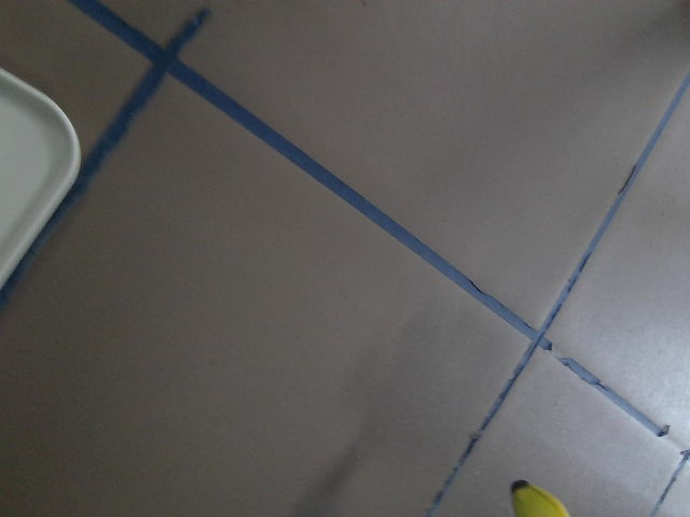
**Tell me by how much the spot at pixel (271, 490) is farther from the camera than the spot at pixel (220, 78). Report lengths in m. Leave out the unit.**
0.081

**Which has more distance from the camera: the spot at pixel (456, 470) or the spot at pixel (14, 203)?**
spot at pixel (456, 470)

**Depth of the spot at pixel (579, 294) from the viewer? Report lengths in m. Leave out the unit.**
0.495

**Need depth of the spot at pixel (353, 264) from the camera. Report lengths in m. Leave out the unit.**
0.369

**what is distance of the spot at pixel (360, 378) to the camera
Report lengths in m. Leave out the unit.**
0.396

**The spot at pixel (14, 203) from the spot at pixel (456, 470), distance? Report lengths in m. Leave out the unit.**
0.415

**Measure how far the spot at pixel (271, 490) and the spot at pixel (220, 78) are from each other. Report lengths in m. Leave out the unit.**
0.296

